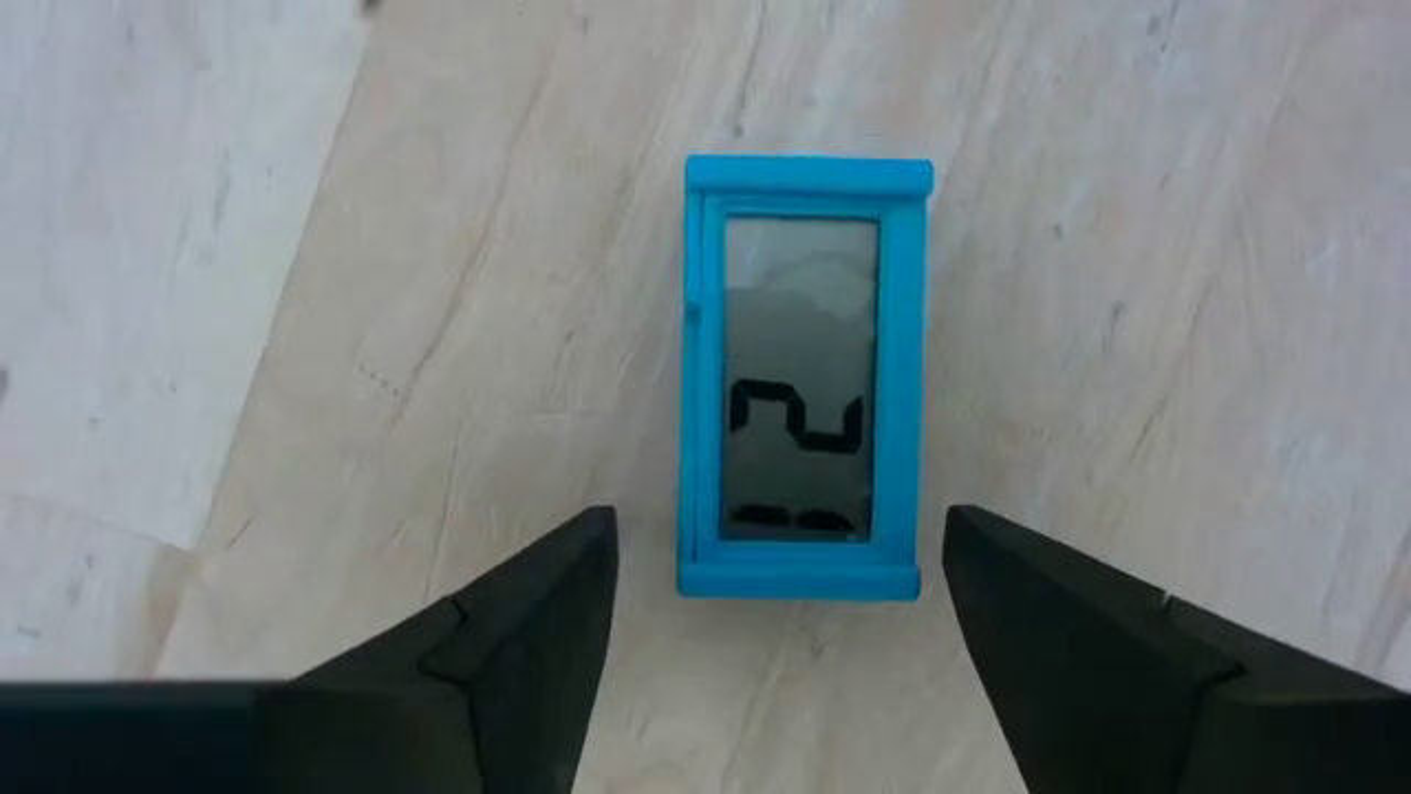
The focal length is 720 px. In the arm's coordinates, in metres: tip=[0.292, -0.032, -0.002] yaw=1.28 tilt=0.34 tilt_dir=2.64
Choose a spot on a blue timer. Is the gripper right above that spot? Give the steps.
Blue timer: at (805, 376)
Where the gripper would land: (777, 528)
Gap right in the image ≈ 0.002 m
Gap up in the image ≈ 0.024 m
Image right, in the arm's axes = (cos(yaw), sin(yaw)) = (cos(1.28), sin(1.28)) = (0.287, 0.958)
Image up, in the arm's axes = (-sin(yaw), cos(yaw)) = (-0.958, 0.287)
Move = gap right * image right + gap up * image up = 0.002 * (0.287, 0.958) + 0.024 * (-0.958, 0.287) = (-0.022, 0.009) m
New position = tip + move = (0.292, -0.032) + (-0.022, 0.009) = (0.270, -0.023) m
Distance to move = sqrt((-0.022)^2 + 0.009^2) = 0.024 m
Lined up (within 0.02 m)? 0.024 >= 0.02, so no
